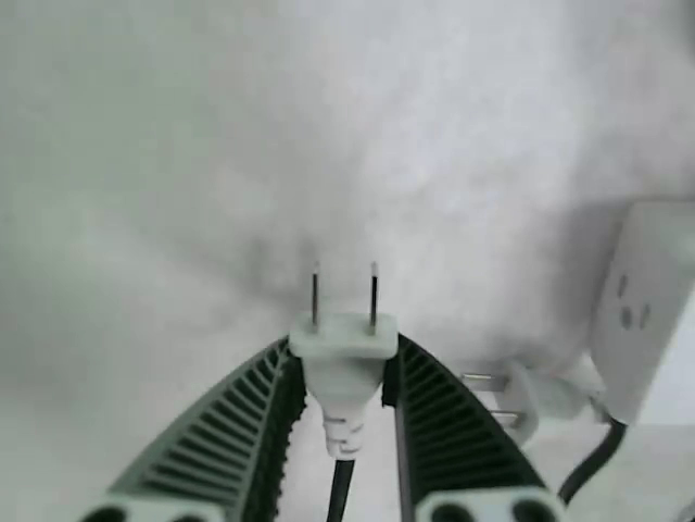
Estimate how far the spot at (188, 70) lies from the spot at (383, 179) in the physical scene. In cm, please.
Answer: 4.4
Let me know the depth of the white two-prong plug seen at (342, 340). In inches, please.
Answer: 4.6
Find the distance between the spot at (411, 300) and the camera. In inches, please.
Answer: 5.0
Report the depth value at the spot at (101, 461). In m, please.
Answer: 0.177
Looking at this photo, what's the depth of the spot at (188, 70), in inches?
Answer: 3.6
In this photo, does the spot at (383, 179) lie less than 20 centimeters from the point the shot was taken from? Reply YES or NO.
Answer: YES
